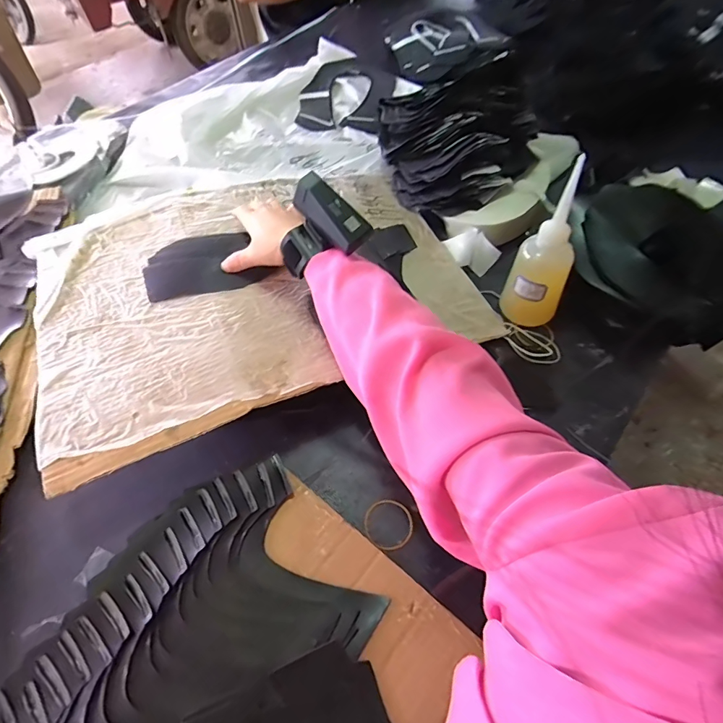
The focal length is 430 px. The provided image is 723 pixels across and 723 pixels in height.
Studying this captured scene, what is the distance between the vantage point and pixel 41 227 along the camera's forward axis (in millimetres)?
610

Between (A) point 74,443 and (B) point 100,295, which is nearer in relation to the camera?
(A) point 74,443

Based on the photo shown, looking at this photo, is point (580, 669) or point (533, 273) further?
point (533, 273)

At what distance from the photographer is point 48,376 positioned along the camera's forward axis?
0.41 metres

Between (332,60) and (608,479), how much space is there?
996 millimetres

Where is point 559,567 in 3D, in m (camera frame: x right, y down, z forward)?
(0.089, 0.093, 0.194)

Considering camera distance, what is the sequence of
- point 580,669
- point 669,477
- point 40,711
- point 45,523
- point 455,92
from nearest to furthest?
point 580,669 < point 40,711 < point 45,523 < point 455,92 < point 669,477

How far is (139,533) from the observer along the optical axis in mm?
398

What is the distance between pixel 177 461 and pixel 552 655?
1.195 feet

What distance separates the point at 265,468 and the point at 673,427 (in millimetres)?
1260

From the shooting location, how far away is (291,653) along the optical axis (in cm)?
33.4

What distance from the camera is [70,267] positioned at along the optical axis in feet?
1.62

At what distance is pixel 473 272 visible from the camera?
571mm

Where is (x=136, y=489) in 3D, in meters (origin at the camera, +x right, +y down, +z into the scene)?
(-0.220, 0.125, 0.421)

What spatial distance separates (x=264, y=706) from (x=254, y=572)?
0.305 feet

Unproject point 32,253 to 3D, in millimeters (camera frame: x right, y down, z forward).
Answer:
(-396, -130, 519)

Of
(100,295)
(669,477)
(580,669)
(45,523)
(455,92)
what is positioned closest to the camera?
(580,669)

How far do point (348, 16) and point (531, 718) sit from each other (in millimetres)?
1408

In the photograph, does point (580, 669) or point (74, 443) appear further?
point (74, 443)

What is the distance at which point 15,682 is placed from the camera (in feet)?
1.10

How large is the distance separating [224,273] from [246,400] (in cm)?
16.6

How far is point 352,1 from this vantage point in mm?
1141

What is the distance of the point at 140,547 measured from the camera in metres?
0.39
